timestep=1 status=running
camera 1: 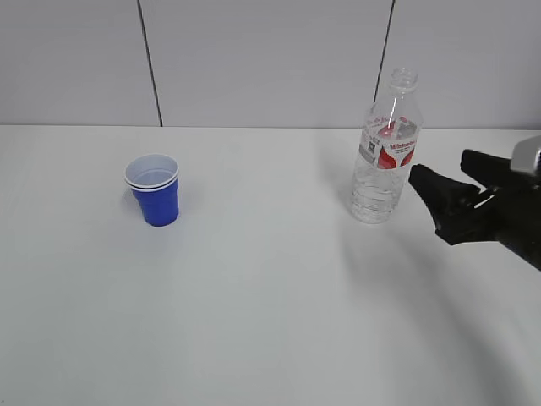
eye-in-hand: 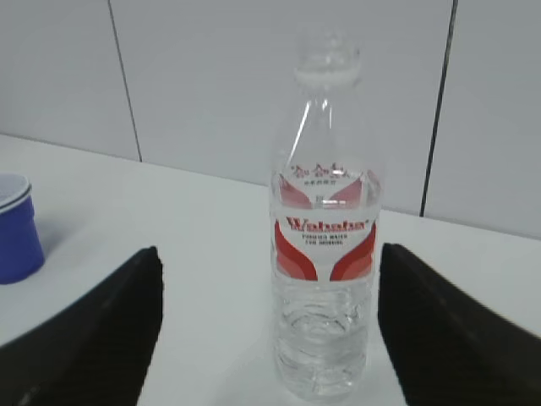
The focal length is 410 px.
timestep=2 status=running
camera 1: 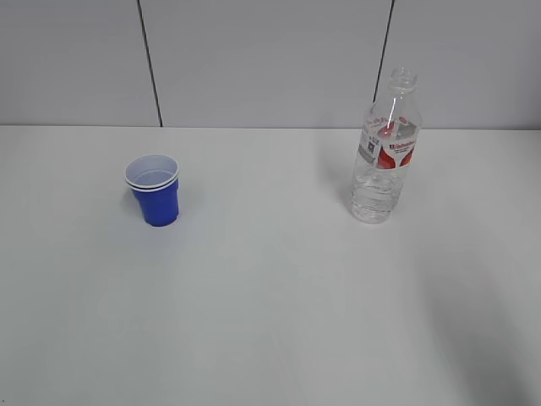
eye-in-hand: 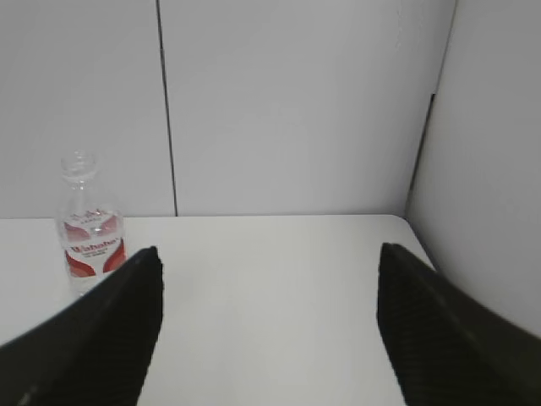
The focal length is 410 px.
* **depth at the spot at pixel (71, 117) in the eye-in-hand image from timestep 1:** 65.3 centimeters
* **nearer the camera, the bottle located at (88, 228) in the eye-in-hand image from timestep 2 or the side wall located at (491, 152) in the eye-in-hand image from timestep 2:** The bottle
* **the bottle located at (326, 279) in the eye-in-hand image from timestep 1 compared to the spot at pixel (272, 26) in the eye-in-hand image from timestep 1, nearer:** The bottle located at (326, 279) in the eye-in-hand image from timestep 1
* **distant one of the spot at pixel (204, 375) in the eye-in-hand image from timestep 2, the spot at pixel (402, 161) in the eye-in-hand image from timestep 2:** The spot at pixel (402, 161) in the eye-in-hand image from timestep 2
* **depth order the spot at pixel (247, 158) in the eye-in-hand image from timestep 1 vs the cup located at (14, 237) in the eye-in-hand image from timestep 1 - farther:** The spot at pixel (247, 158) in the eye-in-hand image from timestep 1
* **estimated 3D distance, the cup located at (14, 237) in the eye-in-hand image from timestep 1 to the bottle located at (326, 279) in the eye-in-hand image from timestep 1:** 30.4 centimeters
